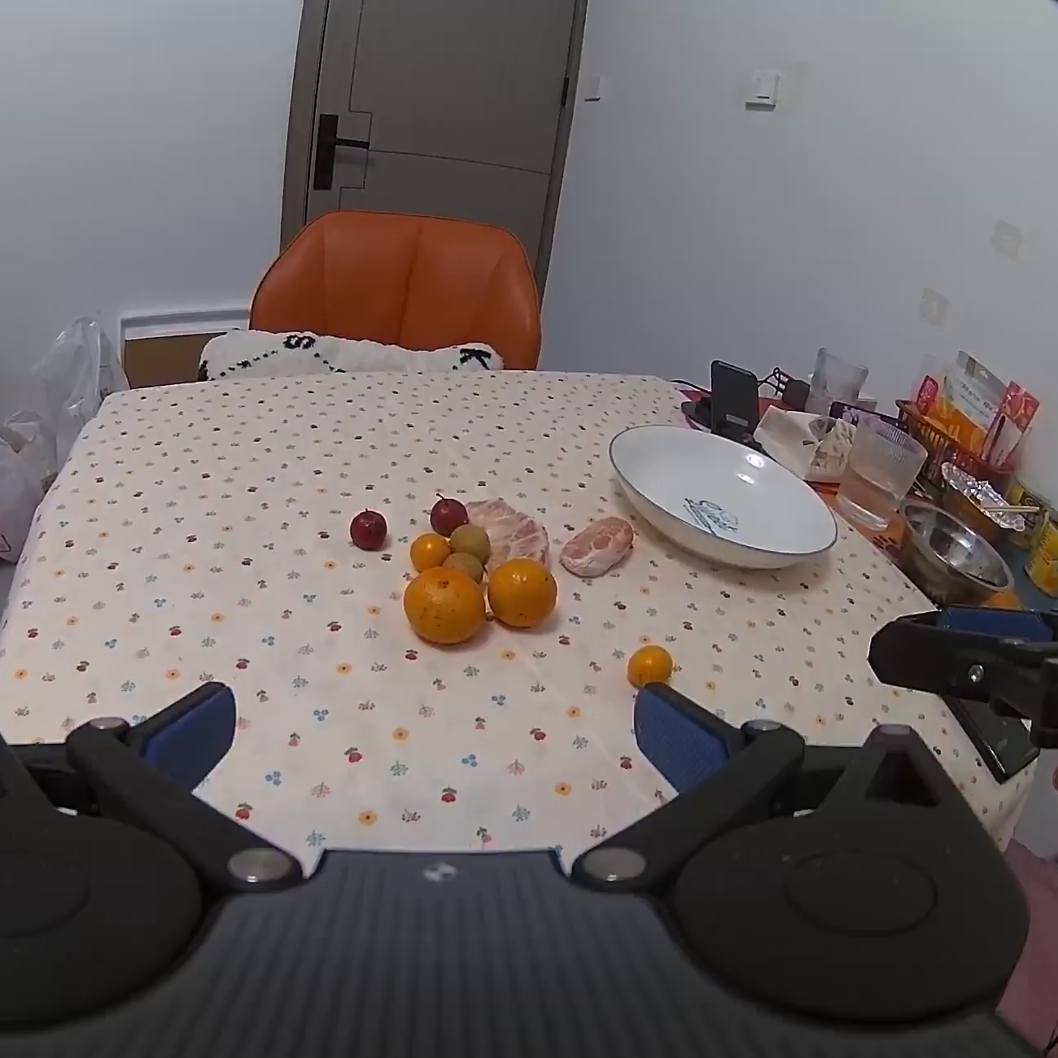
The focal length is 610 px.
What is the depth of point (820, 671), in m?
0.33
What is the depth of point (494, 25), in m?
1.33
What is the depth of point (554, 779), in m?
0.26
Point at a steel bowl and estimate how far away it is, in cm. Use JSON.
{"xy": [933, 553], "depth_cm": 39.6}
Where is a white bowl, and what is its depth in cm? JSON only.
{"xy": [712, 494], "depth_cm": 49.9}
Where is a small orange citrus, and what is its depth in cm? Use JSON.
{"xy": [441, 604], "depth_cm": 30.9}
